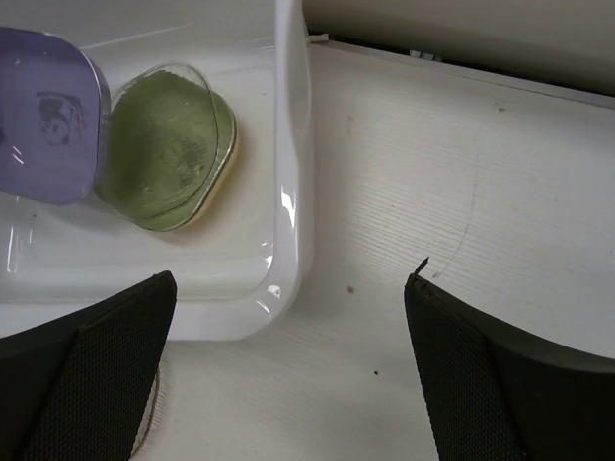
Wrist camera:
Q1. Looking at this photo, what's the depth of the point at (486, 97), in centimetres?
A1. approximately 34.0 cm

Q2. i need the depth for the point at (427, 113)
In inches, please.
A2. approximately 13.8 in

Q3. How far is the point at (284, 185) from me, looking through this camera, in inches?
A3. approximately 8.6 in

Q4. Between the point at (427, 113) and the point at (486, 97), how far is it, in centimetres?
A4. approximately 5.0 cm

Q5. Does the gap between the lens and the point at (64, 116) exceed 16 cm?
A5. yes

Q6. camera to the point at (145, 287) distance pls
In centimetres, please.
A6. approximately 12.3 cm

